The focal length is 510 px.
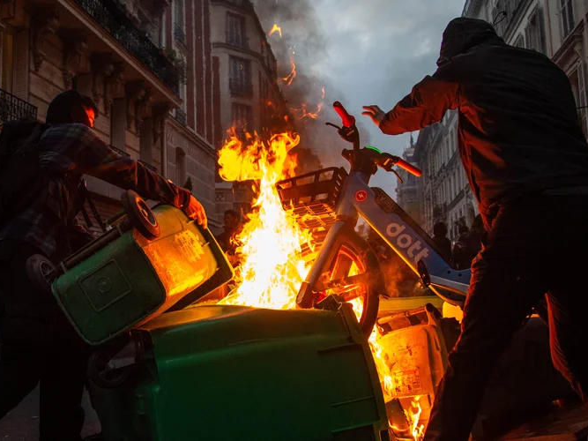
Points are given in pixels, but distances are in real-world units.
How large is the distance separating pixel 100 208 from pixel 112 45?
184 inches

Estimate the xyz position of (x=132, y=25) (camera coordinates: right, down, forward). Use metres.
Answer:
(-5.12, -6.19, 16.18)

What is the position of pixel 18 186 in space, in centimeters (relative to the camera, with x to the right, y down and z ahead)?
(-123, -15, 227)

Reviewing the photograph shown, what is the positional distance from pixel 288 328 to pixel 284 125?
42170 millimetres

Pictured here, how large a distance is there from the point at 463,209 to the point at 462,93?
4194 cm

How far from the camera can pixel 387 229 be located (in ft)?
11.2

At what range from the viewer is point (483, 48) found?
2.37 m

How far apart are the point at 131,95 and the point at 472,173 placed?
53.2 feet

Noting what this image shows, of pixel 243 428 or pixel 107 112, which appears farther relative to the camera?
pixel 107 112

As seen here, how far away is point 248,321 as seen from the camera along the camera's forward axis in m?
2.01

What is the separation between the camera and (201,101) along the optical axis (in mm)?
24715

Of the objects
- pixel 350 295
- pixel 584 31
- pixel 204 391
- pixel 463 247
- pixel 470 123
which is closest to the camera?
pixel 204 391

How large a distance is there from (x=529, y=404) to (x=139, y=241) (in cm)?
224

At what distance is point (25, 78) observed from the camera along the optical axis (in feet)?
38.7

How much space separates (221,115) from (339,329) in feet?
113

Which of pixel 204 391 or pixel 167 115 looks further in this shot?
pixel 167 115

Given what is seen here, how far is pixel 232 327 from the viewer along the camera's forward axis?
6.50ft

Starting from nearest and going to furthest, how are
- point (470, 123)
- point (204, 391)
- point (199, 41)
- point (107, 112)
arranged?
point (204, 391)
point (470, 123)
point (107, 112)
point (199, 41)

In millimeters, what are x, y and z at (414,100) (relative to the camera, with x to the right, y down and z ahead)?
(592, -590, 2507)

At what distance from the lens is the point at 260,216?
4.59m

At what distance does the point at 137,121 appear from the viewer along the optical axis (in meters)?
17.2

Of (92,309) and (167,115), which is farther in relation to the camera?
(167,115)

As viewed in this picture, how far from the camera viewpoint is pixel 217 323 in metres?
1.98
